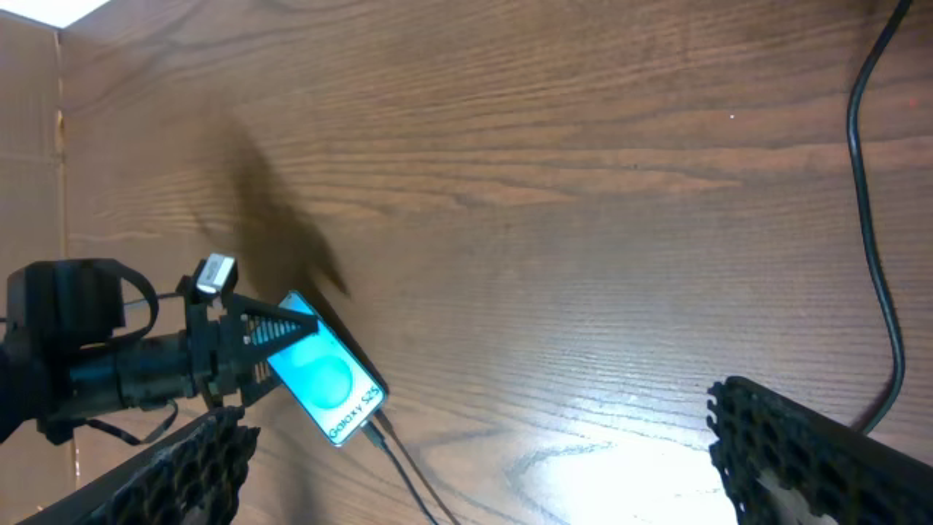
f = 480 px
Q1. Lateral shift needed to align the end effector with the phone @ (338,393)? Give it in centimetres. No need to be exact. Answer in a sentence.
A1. The arm's lateral step to align the jaws with the phone @ (338,393) is 11 cm left.

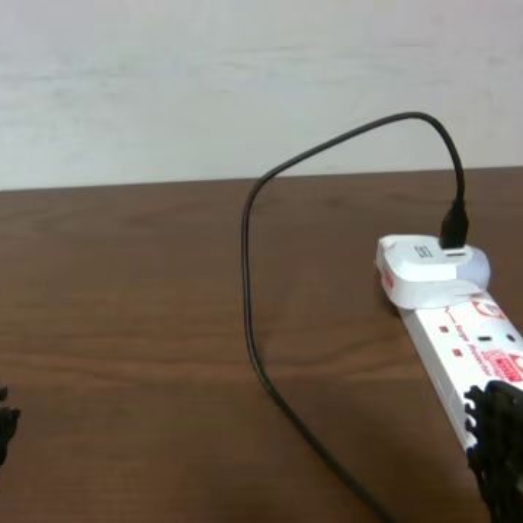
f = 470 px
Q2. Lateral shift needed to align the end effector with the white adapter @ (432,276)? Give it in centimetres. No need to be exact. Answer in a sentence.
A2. The arm's lateral step to align the jaws with the white adapter @ (432,276) is 14 cm right.

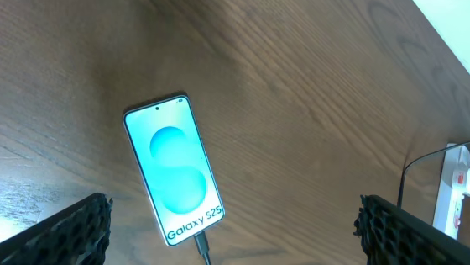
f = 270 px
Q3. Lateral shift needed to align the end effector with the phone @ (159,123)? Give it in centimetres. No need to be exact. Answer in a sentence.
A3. The arm's lateral step to align the jaws with the phone @ (159,123) is 7 cm left.

